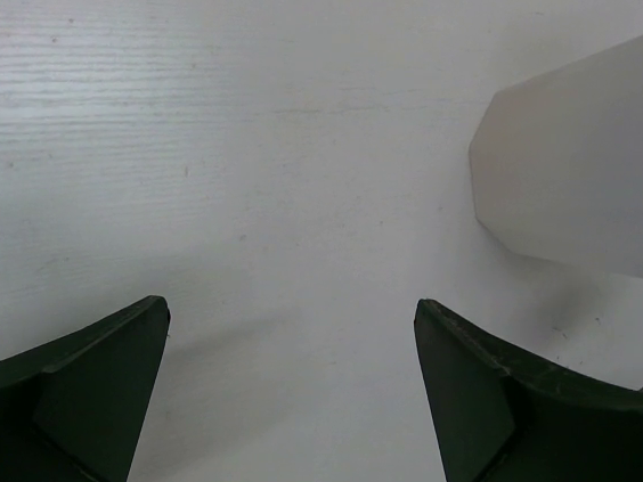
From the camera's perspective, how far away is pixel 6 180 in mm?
220

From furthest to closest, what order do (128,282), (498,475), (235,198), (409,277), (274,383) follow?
(409,277)
(274,383)
(235,198)
(128,282)
(498,475)

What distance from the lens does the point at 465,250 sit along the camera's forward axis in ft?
1.33

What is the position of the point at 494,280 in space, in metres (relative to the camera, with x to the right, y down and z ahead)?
(0.164, 0.038, 0.431)

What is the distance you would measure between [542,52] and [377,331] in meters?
0.32

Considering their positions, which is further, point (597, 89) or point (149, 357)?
point (597, 89)

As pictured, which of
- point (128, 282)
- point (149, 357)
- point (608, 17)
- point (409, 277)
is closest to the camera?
point (149, 357)

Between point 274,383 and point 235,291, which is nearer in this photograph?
point 235,291

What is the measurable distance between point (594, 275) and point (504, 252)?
0.17m

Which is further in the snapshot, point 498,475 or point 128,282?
point 128,282

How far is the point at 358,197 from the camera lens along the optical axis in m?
0.34

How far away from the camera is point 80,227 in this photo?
0.787 feet

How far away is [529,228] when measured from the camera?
0.37 meters

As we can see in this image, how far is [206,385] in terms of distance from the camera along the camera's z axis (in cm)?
28.5

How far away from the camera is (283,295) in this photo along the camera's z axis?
31.0 centimetres

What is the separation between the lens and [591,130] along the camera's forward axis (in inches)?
12.10

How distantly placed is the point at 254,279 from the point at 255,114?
0.11 meters

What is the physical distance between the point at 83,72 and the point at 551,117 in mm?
314

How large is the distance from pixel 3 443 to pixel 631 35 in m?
0.67

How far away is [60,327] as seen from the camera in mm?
237

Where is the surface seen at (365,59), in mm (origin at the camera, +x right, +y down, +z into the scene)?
(32, -133, 334)

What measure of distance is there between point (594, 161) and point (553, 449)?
0.29 m

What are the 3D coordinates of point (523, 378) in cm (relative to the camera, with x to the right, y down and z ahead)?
(3.7, 2.5, 8.1)
